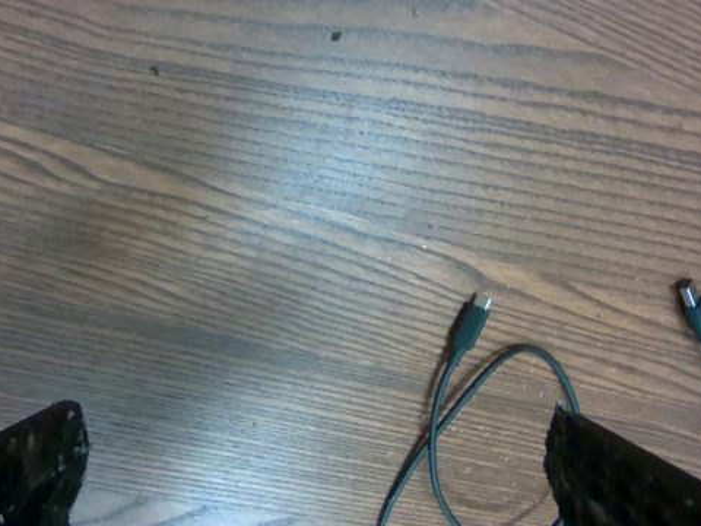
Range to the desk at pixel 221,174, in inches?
8.6 inches or so.
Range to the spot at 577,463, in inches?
3.4 inches or so.
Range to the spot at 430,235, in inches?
9.8 inches or so.
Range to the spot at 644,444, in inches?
12.0 inches or so.
